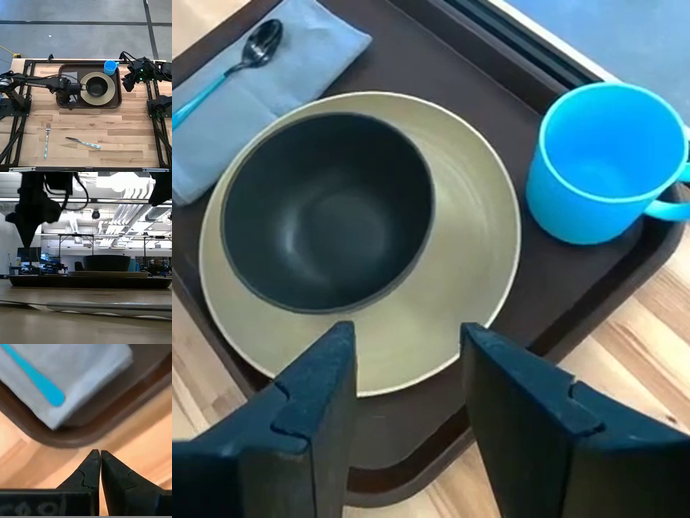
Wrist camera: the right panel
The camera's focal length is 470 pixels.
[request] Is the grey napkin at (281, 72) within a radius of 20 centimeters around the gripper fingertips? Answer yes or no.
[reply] no
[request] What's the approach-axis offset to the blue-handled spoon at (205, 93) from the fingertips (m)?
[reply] 0.395 meters
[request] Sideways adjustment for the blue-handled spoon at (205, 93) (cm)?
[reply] left: 17.6 centimeters
